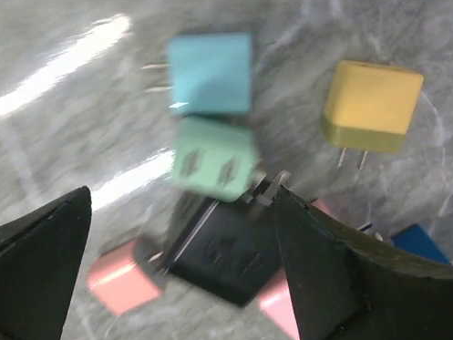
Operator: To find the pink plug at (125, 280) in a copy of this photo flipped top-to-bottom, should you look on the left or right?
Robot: left
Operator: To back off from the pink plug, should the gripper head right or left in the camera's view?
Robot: right
